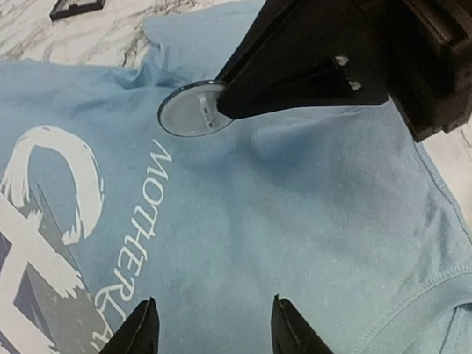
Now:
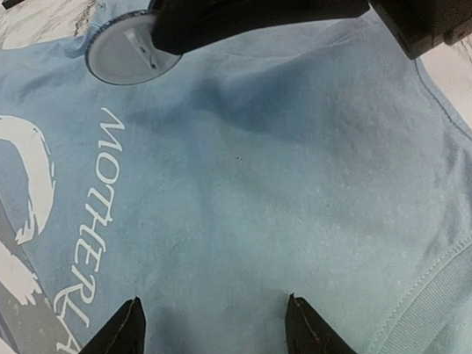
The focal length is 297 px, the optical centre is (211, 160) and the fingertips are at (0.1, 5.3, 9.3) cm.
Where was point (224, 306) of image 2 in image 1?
[242, 313]
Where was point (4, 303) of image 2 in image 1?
[42, 294]
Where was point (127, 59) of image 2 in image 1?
[192, 117]
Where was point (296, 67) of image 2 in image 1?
[316, 130]
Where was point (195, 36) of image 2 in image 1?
[252, 106]
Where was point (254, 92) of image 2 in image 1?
[280, 145]
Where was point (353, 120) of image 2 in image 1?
[355, 177]
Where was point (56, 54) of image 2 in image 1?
[106, 79]
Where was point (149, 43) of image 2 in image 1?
[214, 107]
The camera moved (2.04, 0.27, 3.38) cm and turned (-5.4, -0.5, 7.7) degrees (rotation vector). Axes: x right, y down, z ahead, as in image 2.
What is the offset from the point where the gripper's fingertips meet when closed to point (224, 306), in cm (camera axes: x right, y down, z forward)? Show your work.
In image 1: (242, 313)
Lens distortion: too large to triangulate
Depth by eye ≈ 10.6 cm
Right of the camera ≈ 0.5 cm
Down from the camera ≈ 5.7 cm
Offset = (right, down, depth) - fingertips = (0.5, 5.7, 10.6) - (0.1, 5.3, 9.3) = (0.4, 0.4, 1.3) cm
Between the fingers? maybe
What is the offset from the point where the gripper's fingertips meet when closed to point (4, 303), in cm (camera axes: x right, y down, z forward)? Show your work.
In image 1: (42, 294)
Lens distortion: too large to triangulate
Depth by eye ≈ 11.4 cm
Right of the camera ≈ -10.6 cm
Down from the camera ≈ 7.3 cm
Offset = (right, down, depth) - fingertips = (-10.6, 7.3, 11.4) - (0.1, 5.3, 9.3) = (-10.7, 2.0, 2.1) cm
Between the fingers? no
